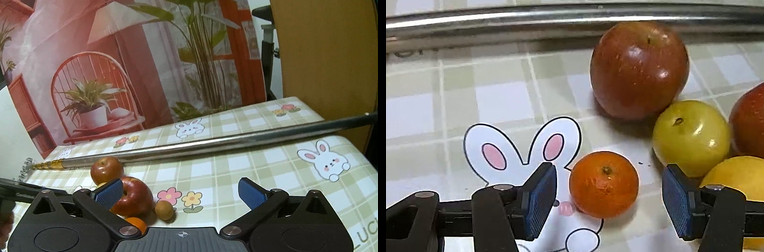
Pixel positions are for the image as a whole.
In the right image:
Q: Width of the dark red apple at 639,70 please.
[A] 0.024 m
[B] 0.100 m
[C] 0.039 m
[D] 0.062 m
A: D
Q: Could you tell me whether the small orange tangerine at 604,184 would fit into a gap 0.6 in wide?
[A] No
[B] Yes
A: A
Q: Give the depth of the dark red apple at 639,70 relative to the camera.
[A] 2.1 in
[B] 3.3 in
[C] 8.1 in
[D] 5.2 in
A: C
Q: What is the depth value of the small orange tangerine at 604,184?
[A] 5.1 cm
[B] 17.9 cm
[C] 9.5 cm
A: B
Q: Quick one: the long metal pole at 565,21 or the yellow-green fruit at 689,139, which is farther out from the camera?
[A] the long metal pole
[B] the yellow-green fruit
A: A
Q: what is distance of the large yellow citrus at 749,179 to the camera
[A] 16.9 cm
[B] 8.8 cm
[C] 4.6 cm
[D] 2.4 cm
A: A
